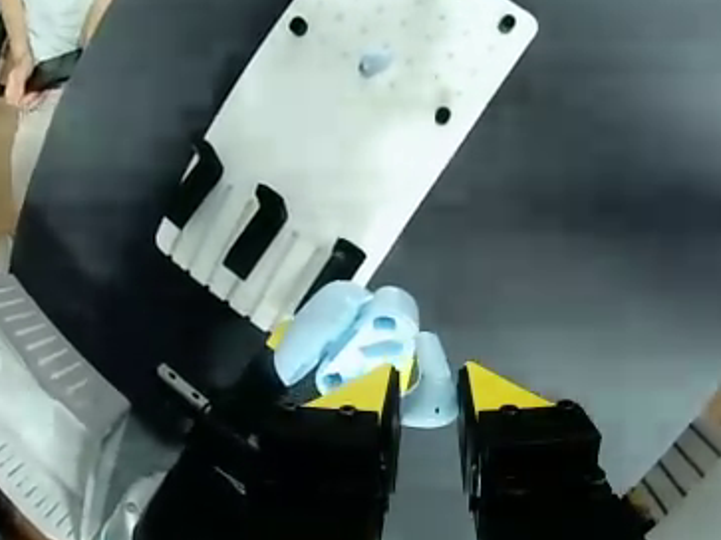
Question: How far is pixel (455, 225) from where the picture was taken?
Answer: 11.1 in

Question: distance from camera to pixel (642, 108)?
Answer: 9.5 in

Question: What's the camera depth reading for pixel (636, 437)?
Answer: 11.8 in

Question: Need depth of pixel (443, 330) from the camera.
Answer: 11.8 in

